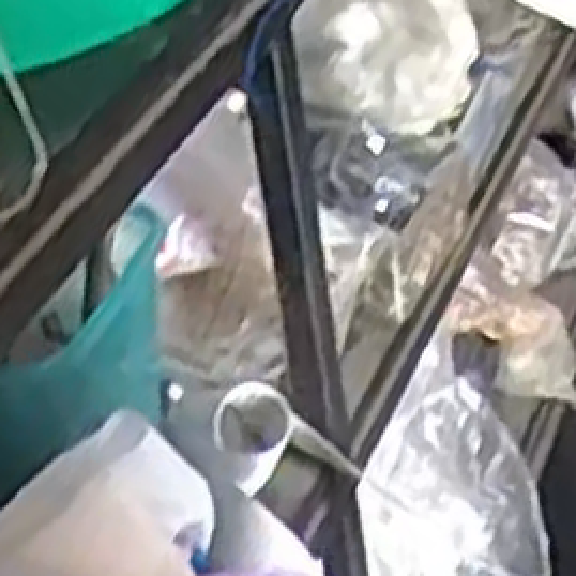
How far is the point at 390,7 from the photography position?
841 mm

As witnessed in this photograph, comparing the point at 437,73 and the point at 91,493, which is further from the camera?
the point at 437,73

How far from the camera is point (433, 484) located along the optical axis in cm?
93.3

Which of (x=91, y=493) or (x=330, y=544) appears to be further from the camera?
(x=330, y=544)

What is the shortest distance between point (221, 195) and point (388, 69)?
153 millimetres

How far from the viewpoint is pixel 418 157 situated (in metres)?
0.834

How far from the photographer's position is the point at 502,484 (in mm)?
939

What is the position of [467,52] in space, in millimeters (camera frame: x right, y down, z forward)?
(100, -131, 836)

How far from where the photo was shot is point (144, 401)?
0.717 m

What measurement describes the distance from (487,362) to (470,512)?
0.166 m

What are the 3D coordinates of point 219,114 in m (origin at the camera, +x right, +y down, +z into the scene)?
(-0.034, -0.085, 0.746)

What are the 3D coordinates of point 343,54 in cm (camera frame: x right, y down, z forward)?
(3.0, -12.8, 82.6)

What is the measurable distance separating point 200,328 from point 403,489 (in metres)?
0.224

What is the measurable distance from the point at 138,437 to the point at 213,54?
14.7 cm

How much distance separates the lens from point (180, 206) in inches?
27.73

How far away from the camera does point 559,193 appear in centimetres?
119.2

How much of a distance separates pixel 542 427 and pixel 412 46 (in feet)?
1.390

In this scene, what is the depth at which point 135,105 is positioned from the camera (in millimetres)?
533

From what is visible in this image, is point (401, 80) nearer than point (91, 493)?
No

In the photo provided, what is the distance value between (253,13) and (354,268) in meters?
0.209

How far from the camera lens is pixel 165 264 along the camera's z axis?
72.3cm
